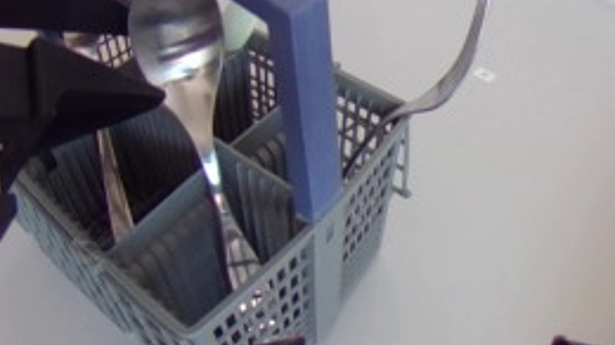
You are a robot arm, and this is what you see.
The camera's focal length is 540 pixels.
the point at (526, 237) depth estimate - 34 centimeters
the point at (88, 83) distance from viewpoint - 18 centimeters
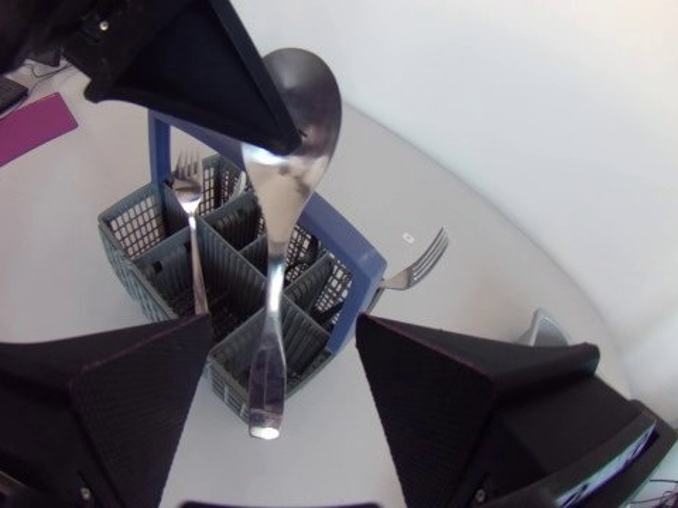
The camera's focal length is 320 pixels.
the point at (222, 115) depth estimate - 8 centimeters
the point at (250, 284) distance from viewpoint - 26 centimeters
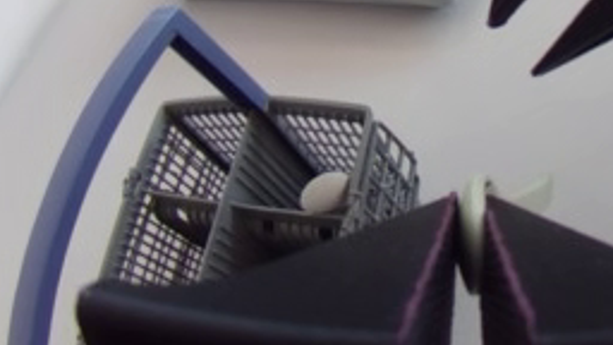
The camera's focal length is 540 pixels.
the point at (458, 305) depth estimate - 33 centimeters
the point at (501, 39) distance from viewpoint - 40 centimeters
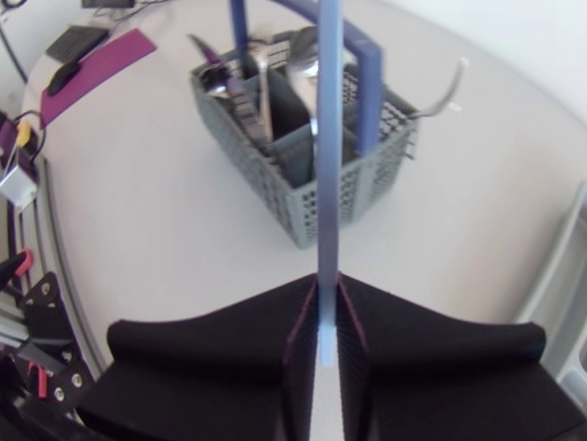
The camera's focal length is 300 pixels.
the point at (474, 88) depth estimate - 44 centimeters
the point at (234, 128) distance from viewpoint - 27 centimeters
